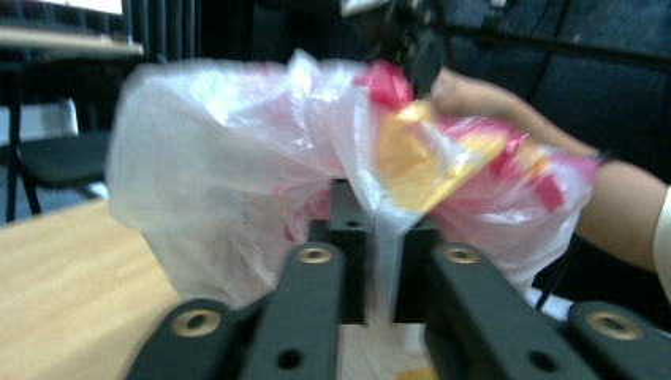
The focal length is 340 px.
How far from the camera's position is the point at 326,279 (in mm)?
66

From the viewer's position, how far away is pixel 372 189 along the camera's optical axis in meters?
0.10

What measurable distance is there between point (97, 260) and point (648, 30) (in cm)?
145.9

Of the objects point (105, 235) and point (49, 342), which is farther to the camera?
point (105, 235)

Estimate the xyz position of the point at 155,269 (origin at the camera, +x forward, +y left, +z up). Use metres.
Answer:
(0.434, 0.228, -0.101)

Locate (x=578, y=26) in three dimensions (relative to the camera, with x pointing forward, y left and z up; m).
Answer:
(1.068, -0.761, 0.515)

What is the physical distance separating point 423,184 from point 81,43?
174.2 centimetres

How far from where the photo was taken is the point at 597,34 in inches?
41.41

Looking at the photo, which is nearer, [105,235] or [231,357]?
[231,357]

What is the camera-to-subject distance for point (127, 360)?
12.50 inches

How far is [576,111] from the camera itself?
113.0 centimetres

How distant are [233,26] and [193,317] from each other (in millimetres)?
1777

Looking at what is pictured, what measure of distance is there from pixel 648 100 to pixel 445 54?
113.7cm

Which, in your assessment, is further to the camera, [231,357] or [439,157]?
[439,157]

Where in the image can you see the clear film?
(379, 238)

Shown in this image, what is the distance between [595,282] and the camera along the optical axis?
1.19 metres

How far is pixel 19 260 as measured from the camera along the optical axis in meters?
0.41

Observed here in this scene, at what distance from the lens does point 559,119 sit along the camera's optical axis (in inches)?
45.49
